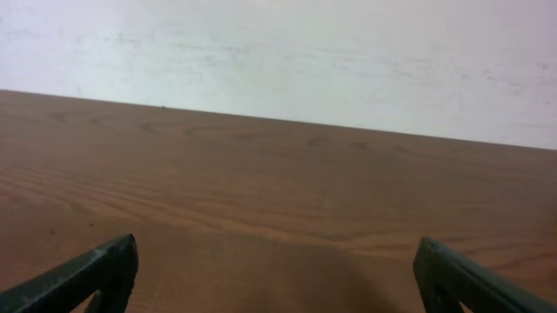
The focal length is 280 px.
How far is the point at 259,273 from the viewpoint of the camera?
0.283m

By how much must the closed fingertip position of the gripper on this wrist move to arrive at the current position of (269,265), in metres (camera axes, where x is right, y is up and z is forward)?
(-0.007, -0.079, 0.197)

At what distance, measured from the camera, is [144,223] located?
1.081ft

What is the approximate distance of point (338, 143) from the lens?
0.539 metres

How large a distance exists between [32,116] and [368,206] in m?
0.658

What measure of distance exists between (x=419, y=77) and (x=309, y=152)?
24.8 centimetres

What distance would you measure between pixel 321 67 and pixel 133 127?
37.8cm

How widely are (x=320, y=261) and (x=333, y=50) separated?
37.5 centimetres

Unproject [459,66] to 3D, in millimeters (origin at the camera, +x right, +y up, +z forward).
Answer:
(327, 159, 500)

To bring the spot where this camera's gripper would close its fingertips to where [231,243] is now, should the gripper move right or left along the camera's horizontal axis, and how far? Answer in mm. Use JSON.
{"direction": "left", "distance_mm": 50}

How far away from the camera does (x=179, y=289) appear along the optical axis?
262mm

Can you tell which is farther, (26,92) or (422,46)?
(26,92)

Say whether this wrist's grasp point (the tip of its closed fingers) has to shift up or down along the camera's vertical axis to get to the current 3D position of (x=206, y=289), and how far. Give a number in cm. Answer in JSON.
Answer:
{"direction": "down", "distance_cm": 9.1}

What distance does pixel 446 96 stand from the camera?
1.729ft

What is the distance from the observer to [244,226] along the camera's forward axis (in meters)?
0.337

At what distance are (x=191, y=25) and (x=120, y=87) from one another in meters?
0.228

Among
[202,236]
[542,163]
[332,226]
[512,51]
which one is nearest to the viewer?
[202,236]

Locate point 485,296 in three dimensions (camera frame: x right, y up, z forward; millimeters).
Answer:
(49, -33, 65)

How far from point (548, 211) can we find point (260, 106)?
495 millimetres

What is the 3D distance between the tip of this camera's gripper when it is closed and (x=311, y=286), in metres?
0.205

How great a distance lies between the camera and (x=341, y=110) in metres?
0.567

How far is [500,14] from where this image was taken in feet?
1.495

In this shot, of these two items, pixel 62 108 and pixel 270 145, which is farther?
pixel 62 108

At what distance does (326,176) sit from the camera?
1.436 ft

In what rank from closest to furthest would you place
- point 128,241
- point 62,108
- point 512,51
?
point 128,241
point 512,51
point 62,108

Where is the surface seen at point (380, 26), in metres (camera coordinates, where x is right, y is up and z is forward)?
(0.181, 0.222, 0.484)

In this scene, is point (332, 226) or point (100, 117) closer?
point (332, 226)
